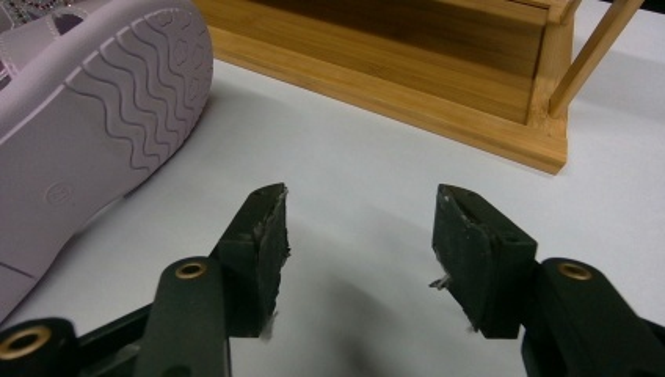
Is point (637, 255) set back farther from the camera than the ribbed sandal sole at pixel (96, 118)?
Yes.
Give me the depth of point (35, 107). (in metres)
The depth is 0.097 m.
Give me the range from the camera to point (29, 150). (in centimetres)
It's 9.9 cm away.
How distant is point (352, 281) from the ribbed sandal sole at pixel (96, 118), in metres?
Looks like 0.107 m.
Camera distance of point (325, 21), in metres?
0.260 m or so.
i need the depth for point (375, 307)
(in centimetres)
That's 12.5 cm.
